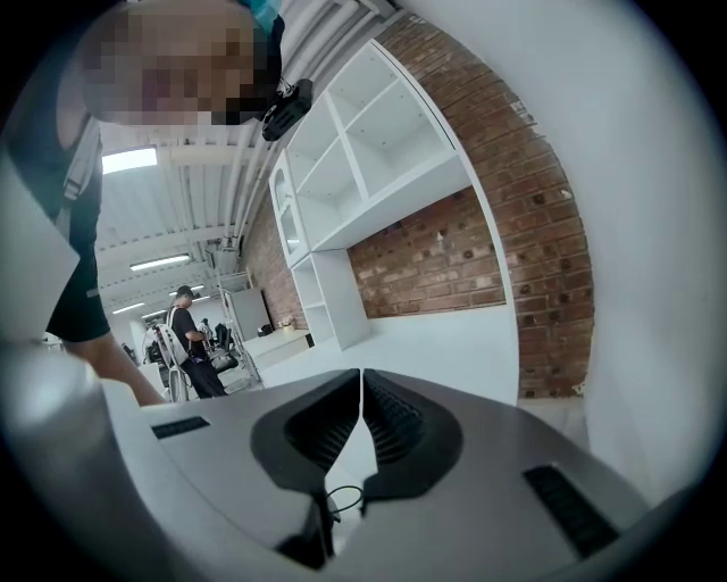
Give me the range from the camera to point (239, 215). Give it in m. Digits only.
2.048
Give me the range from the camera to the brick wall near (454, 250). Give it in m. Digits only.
0.649
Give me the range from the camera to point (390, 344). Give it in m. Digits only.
0.714
